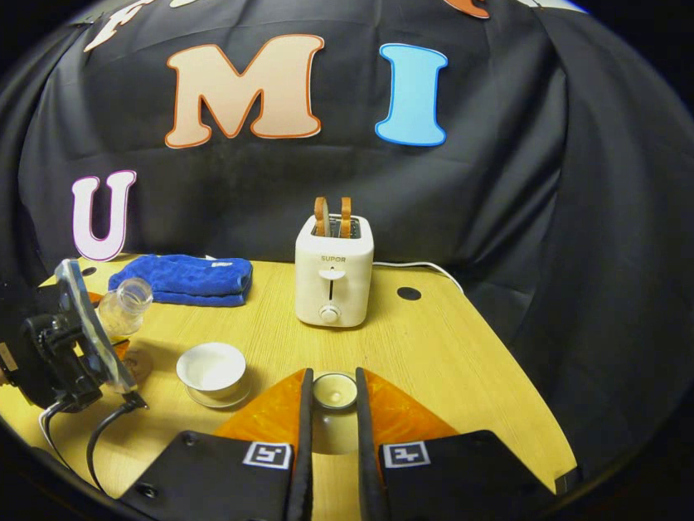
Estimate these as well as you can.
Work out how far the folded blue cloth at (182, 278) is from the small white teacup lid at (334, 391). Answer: 20.3 inches
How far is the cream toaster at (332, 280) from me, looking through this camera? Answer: 16.1 inches
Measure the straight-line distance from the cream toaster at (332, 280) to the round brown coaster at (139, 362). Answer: 13.9 inches
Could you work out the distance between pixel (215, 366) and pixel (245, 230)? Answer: 17.8 inches
